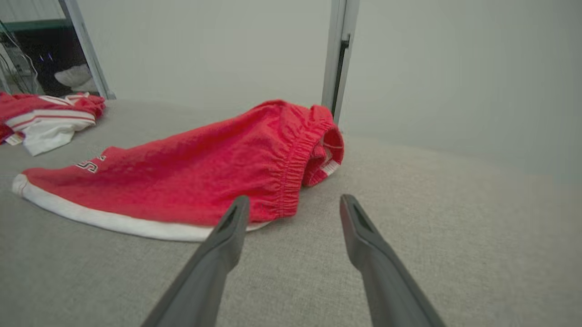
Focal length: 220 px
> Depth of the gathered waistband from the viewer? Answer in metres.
0.194 m
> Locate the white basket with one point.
I can't see the white basket here.
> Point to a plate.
I can't tell, because I don't see any plate.
